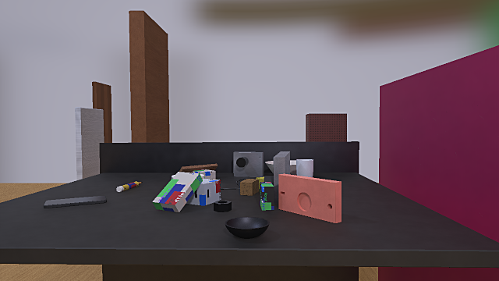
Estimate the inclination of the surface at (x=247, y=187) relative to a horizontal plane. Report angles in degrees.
90

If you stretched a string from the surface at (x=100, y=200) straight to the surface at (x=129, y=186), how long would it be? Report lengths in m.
0.208

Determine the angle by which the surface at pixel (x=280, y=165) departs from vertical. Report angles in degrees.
0

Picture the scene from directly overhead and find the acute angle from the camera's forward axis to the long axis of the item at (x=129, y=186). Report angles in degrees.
12

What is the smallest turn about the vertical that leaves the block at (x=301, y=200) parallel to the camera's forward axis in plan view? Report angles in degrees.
40

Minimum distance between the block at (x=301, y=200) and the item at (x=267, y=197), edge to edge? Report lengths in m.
0.012

